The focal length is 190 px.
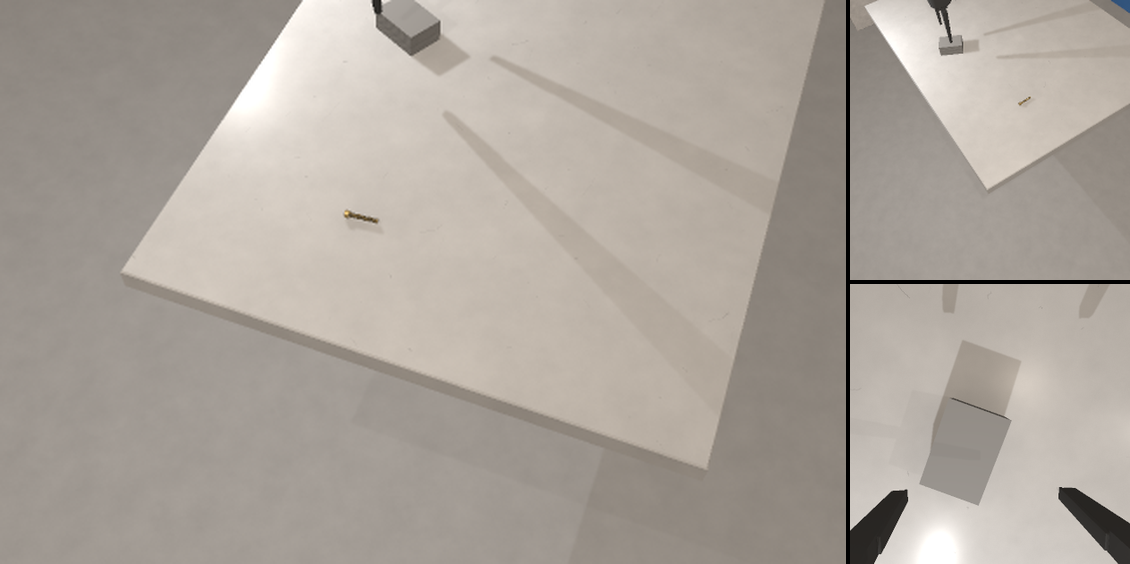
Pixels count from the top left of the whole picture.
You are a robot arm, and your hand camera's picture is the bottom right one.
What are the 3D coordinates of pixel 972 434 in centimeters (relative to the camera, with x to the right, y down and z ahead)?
(-1.4, 0.8, 14.5)

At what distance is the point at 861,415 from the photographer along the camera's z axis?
16.4 centimetres

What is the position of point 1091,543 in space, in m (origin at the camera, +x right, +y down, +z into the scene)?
(0.095, 0.113, 0.204)

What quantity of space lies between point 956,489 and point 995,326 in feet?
0.462

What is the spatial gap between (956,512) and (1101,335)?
20.7 cm

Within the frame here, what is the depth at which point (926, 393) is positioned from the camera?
16.8cm

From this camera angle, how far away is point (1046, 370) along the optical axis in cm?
17.6

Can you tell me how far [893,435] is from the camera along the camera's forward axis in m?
0.170

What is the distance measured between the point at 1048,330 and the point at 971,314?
6.9 cm

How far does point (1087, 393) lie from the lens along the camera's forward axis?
18.3 cm

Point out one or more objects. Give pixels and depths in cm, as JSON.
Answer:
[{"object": "block", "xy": [964, 450], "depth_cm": 14.6}]

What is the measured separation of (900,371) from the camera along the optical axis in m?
0.163

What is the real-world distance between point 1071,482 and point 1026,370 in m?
0.112

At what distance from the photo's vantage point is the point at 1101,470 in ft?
0.639

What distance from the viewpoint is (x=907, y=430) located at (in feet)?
0.561
